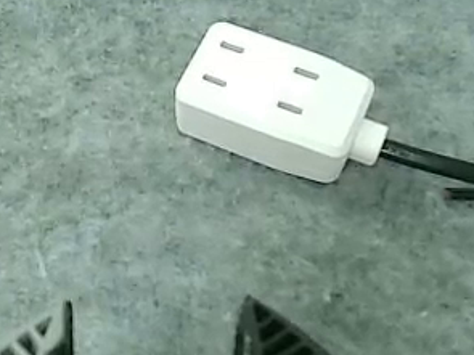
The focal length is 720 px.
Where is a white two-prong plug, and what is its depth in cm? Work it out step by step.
Pixel: (264, 98)
Endpoints: (185, 69), (383, 144)
Span in the image = √((383 - 185)² + (144 - 69)²) = 212 px
Physical span ≈ 5.7 cm
Distance = focal length · physical span / span in the image = 720 · 5.7 / 212 = 19.4 cm
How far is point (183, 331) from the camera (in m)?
0.183
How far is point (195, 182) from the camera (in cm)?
20.4
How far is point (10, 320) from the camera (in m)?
0.183
